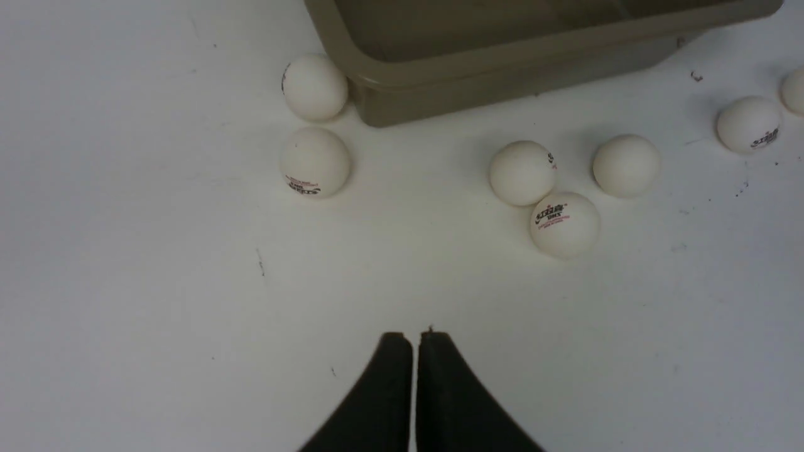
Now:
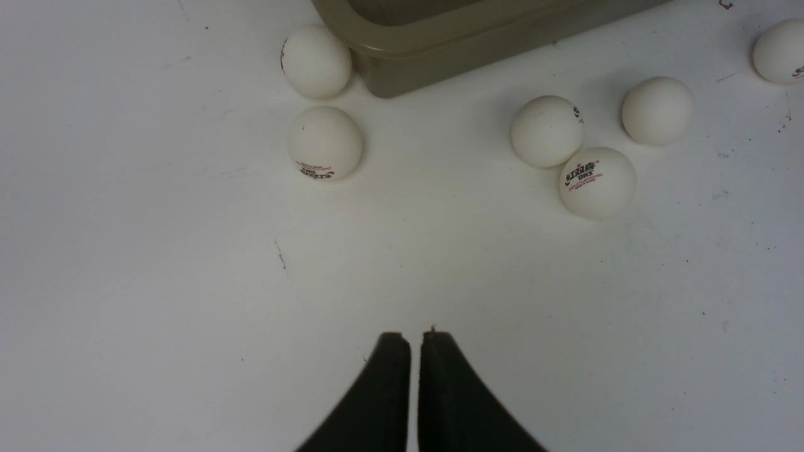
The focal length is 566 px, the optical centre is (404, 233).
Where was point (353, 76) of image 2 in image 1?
[348, 104]
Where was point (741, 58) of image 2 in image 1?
[707, 126]
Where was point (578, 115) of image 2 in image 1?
[551, 161]
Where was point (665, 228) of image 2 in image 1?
[624, 273]
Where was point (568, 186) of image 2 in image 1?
[537, 224]
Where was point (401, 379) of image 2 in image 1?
on the gripper
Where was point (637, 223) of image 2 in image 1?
[599, 266]
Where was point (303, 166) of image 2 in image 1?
[291, 180]
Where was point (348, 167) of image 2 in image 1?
[335, 186]
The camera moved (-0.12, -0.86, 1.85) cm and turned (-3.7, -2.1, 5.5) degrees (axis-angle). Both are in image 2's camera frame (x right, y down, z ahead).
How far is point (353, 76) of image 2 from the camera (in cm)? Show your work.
Same point in image 1: (348, 104)
Lens distortion: small
With the camera's turn undone = (348, 104) rotated by (3.7, 2.1, -5.5) degrees = (354, 71)
Disparity in y = 71 − 76 = -5 px, too small to triangulate
Estimated depth ≈ 35.2 cm
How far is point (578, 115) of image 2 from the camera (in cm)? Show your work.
Same point in image 1: (551, 161)
Lens distortion: small
With the camera's turn undone = (551, 161) rotated by (3.7, 2.1, -5.5) degrees = (566, 107)
Disparity in x = 566 − 578 = -12 px
Pixels from centre = 566 − 404 = 162 px
Depth = (focal length × move right − pixels from centre × move ahead) ÷ disparity = (566 × (-0.12) − 162 × 1.85) ÷ (-12) = (-67.92 − 299.7) ÷ (-12) = -367.62 ÷ (-12) = 30.6 cm
